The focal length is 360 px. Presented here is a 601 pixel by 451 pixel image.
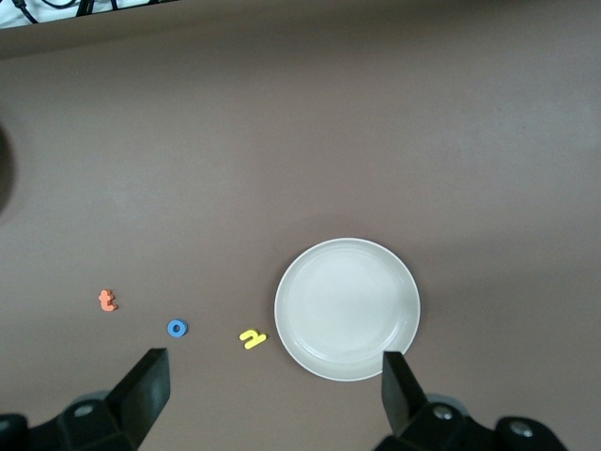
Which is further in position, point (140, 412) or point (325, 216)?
point (325, 216)

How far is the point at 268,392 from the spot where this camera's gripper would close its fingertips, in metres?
0.405

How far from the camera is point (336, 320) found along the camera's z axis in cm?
51.4

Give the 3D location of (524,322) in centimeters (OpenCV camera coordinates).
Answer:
(31.7, 13.7, 51.5)

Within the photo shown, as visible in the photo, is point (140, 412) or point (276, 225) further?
point (276, 225)

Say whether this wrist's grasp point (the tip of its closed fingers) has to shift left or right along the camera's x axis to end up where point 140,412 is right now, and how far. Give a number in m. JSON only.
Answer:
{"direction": "left", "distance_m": 0.044}

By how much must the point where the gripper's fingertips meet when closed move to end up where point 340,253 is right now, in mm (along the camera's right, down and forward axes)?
(63, -23, 341)

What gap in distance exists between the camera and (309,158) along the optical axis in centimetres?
50.7

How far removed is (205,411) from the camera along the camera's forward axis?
1.728ft

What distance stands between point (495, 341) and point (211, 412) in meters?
0.422

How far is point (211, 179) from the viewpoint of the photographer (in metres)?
0.510

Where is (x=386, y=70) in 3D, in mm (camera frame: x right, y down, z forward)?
(116, -216, 500)

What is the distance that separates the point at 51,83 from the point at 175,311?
1.201 feet

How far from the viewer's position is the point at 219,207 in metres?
0.511

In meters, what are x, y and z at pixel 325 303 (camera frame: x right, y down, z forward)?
(0.032, 0.109, 0.513)

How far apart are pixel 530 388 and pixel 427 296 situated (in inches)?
7.96

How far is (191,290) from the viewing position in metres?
0.518

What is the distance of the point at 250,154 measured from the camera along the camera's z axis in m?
0.507

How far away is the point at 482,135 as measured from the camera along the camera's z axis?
50.3 cm

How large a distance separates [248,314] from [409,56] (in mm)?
425

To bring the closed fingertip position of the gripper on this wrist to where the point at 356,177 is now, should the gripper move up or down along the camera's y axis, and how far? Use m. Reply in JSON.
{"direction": "up", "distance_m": 0.129}

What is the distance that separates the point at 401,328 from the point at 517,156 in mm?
290

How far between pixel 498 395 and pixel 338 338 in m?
0.247

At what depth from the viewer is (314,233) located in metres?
0.512
